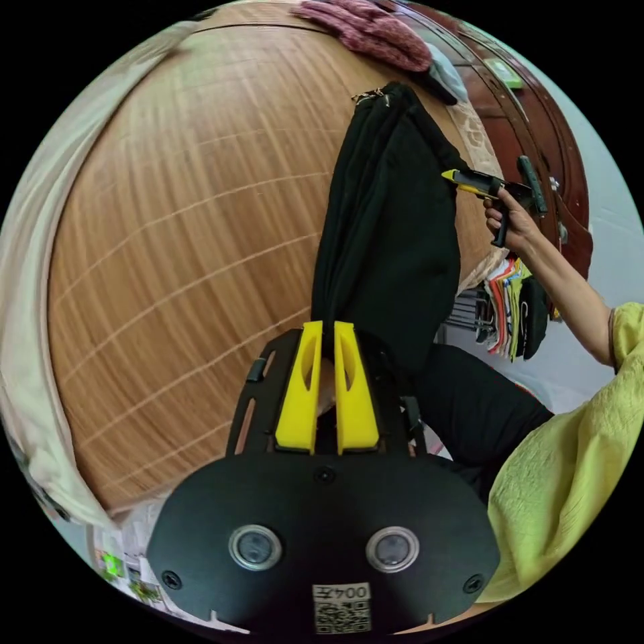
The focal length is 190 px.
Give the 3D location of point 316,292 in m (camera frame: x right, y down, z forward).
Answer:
(-0.007, -0.033, 0.171)

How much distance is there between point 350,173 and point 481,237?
523mm

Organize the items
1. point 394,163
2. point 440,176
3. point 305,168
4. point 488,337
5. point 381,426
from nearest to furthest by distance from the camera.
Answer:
1. point 381,426
2. point 305,168
3. point 394,163
4. point 440,176
5. point 488,337

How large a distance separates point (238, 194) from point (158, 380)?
6.85 inches

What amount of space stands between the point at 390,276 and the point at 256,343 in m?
0.169

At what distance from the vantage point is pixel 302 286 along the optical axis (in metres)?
0.175

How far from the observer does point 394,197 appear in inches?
7.66

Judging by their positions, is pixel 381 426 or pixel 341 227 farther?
pixel 341 227

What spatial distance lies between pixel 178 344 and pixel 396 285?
241 mm

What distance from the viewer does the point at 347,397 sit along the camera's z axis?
2.99 inches

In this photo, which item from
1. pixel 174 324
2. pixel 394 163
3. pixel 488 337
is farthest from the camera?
pixel 488 337

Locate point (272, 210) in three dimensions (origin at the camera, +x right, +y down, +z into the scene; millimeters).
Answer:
(-46, -104, 147)

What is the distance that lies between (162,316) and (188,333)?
0.026 m

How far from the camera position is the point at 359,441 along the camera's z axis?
0.061m

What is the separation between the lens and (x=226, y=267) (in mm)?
139

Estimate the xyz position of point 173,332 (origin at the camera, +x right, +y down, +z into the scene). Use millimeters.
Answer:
(-122, 4, 124)

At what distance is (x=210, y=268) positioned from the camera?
0.435ft

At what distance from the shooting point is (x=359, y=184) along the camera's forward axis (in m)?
0.169

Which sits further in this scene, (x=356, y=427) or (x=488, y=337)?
(x=488, y=337)

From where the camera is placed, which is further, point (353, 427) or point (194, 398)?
point (194, 398)

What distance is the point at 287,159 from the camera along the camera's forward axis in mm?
140

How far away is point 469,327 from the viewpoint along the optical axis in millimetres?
770

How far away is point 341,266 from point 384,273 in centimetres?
6.9
